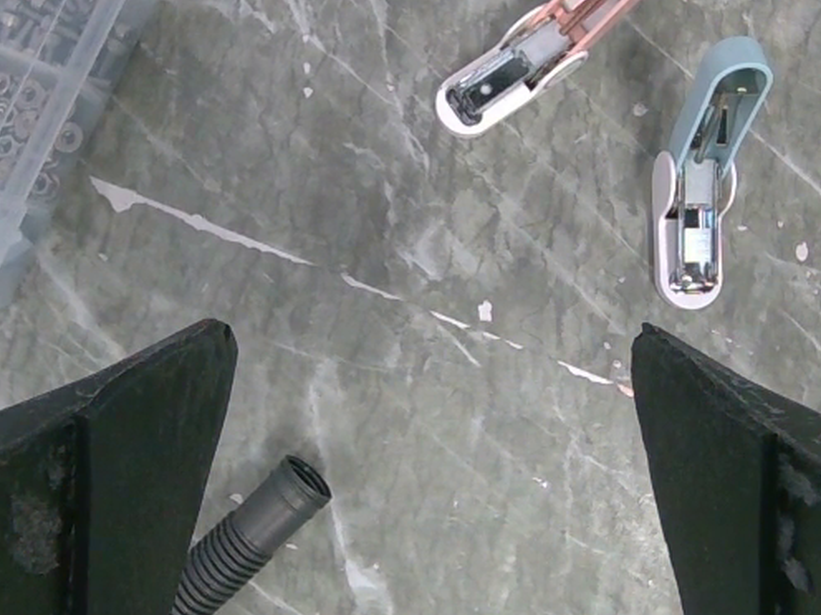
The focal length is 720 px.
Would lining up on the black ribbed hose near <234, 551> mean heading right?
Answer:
no
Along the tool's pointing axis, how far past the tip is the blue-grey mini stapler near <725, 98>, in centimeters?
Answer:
About 12.7 centimeters, forward only.
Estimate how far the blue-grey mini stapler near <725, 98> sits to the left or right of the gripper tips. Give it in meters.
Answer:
It comes to 0.102 meters right.
